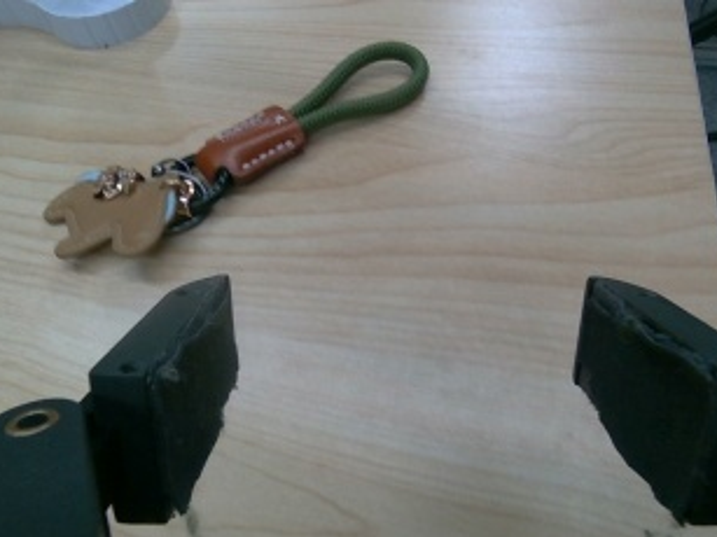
Q1. How far back from the lens is the brown leather tag at (262, 143) in mm?
A1. 188

Q2. How long is the brown leather tag at (262, 143), measured along its longest visible side in mm?
A2. 40

